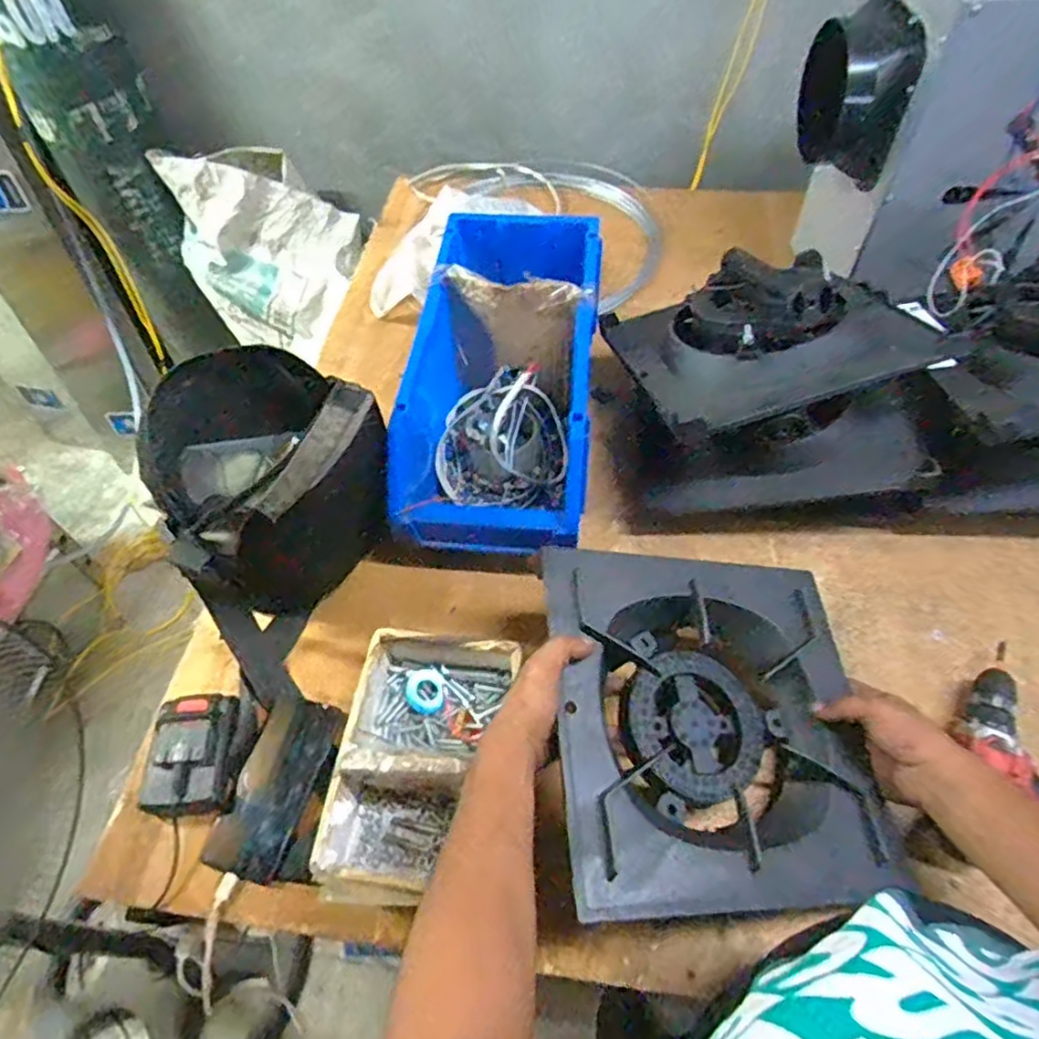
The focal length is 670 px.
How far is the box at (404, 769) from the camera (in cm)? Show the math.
Edge pixels: (451, 636), (369, 905)
Physical size ≈ 25.8 cm
Size in pixels = √((451 - 369)² + (905 - 636)²) = 281 px
Depth = focal length × physical size / size in pixels = 670 × 25.8 / 281 = 61.5 cm
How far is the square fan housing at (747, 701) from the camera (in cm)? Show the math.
Edge pixels: (721, 562), (721, 917)
Physical size ≈ 31.0 cm
Size in pixels = 917 - 562 = 355 px
Depth = focal length × physical size / size in pixels = 670 × 31.0 / 355 = 58.5 cm
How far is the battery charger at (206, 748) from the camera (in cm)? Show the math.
Edge pixels: (199, 695), (199, 816)
Physical size ≈ 11.8 cm
Size in pixels = 816 - 695 = 121 px
Depth = focal length × physical size / size in pixels = 670 × 11.8 / 121 = 65.3 cm
